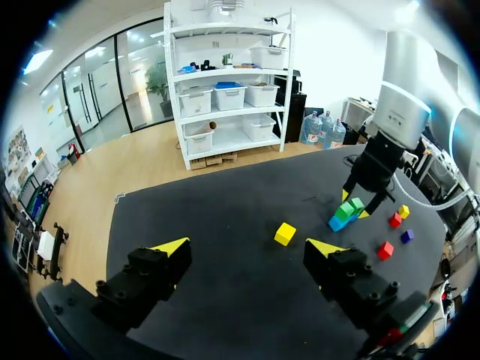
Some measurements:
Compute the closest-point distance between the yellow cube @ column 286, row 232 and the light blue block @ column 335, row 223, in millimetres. 99 millimeters
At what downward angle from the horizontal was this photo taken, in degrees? 43°
